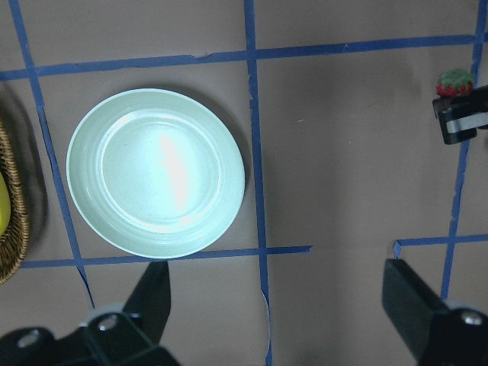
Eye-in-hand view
1. For my depth test, please say which of the strawberry and the plate is the farther object.
the plate
2. width of the plate, in cm? A rough figure will do.
about 20 cm
